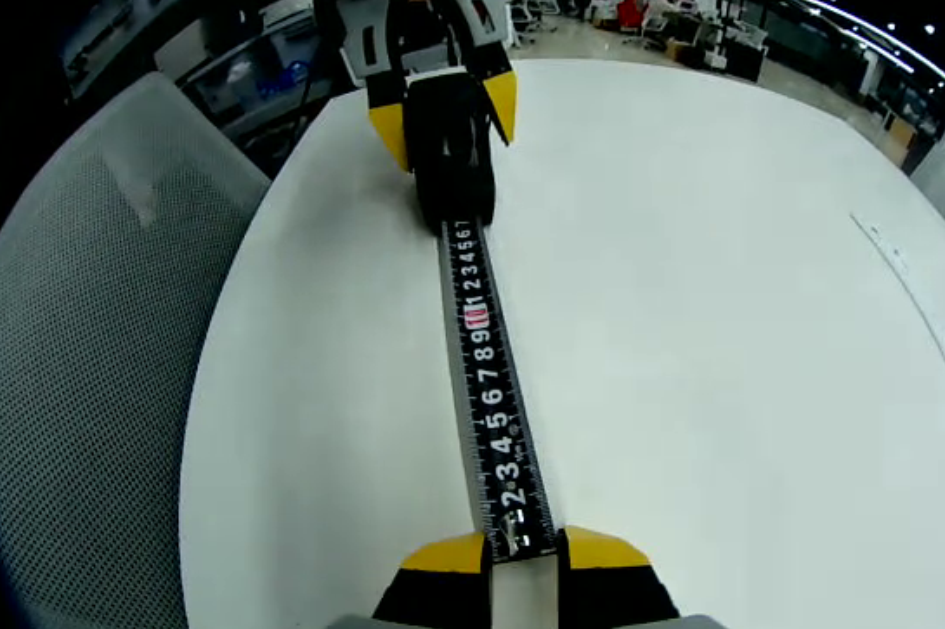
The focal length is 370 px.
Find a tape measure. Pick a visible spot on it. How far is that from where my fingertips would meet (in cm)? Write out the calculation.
Where the fingertips would meet: at (537, 528), depth ≈ 12.5 cm
Tape measure: at (505, 470), depth ≈ 12.3 cm
Ahead = object depth − fingertip depth = 12.3 − 12.5 = -0.2 cm
Right of the fingertips ≈ -1.1 cm
Down from the fingertips ≈ -2.4 cm
Total distance = √(ahead² + right² + down²) = √((-0.2)² + (-1.1)² + (-2.4)²) = 2.6 cm
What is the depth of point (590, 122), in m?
0.297
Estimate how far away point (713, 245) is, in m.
0.206
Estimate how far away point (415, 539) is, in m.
0.125
